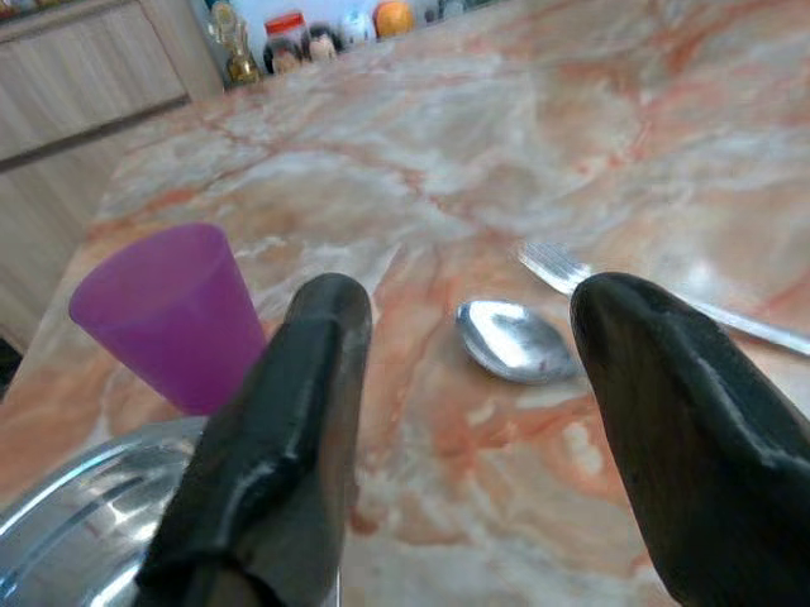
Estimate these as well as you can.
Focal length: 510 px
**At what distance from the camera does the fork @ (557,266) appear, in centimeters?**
28.1 centimeters.

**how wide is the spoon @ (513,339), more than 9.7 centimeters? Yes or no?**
No.

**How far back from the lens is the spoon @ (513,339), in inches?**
9.0 inches.

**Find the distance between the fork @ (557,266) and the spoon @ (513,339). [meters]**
0.073 meters.

